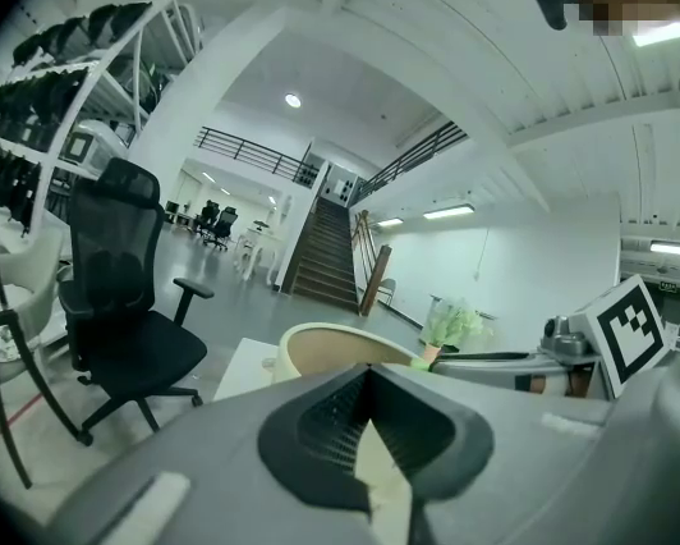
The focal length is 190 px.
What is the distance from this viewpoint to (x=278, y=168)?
531.5 cm

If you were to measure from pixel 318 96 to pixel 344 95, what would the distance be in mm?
725

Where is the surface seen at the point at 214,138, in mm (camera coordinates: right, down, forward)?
(-3761, -3808, 4494)

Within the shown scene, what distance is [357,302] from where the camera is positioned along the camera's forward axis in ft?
10.925

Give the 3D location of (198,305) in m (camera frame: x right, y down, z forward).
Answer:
(-1.279, 0.294, 1.563)

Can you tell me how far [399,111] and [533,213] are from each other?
402.7cm

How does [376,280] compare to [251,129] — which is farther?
[251,129]

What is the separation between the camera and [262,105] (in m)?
4.516

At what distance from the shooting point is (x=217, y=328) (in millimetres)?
1374

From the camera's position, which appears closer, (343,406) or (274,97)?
(343,406)

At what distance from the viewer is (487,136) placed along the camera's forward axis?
1244mm

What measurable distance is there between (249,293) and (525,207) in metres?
3.915

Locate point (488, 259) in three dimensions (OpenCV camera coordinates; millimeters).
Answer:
(2179, -194, 2337)

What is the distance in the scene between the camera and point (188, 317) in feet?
4.308

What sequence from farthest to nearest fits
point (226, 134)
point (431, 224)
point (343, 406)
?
point (226, 134)
point (431, 224)
point (343, 406)

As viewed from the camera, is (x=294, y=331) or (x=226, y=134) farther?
(x=226, y=134)

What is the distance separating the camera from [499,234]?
2.258 m

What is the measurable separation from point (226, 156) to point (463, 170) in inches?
228.68

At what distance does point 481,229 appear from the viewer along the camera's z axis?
256.3 centimetres

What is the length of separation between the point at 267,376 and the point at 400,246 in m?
4.447

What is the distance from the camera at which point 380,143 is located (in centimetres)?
503.3

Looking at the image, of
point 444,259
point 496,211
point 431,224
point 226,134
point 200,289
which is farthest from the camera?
point 226,134

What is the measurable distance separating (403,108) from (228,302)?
5.358m
